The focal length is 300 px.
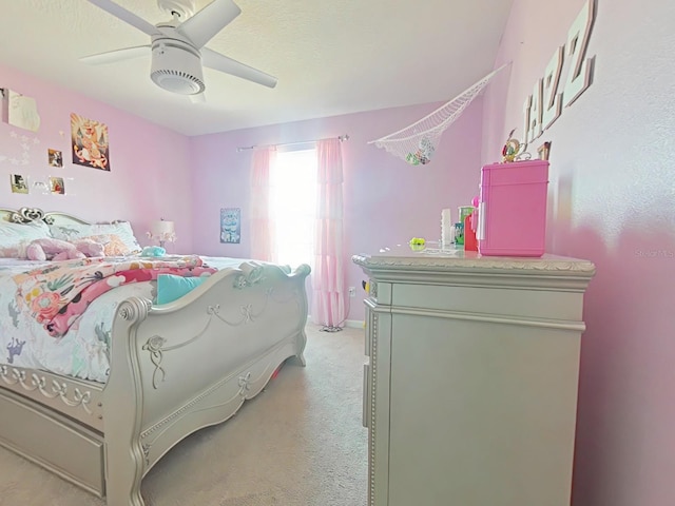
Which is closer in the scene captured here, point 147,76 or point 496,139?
point 496,139

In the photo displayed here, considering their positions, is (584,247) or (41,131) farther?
(41,131)

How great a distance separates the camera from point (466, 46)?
2217mm

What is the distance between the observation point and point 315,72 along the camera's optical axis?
256 centimetres

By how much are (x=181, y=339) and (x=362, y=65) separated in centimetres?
242

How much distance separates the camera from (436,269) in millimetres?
652

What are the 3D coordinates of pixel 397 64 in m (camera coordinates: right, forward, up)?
(0.49, 2.46, 1.55)

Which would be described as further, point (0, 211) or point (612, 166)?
point (0, 211)

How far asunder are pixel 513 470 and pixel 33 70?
13.4 ft

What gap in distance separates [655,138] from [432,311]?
1.65ft

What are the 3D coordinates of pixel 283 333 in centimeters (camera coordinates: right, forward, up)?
(-41, 225, -61)

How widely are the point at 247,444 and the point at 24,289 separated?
1.29 metres

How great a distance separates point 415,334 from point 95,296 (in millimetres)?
1292

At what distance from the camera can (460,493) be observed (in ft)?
2.15

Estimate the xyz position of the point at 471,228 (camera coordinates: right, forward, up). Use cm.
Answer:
(45, 100, 8)

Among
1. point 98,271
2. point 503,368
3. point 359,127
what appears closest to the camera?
point 503,368

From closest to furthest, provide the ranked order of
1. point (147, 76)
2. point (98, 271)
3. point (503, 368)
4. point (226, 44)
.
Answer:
1. point (503, 368)
2. point (98, 271)
3. point (226, 44)
4. point (147, 76)

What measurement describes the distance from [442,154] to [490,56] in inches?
38.8

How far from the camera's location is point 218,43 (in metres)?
2.18

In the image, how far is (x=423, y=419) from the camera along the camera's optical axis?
68 centimetres

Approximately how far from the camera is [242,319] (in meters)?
1.75

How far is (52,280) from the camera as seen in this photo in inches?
53.1

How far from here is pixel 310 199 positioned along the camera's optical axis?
3705 millimetres
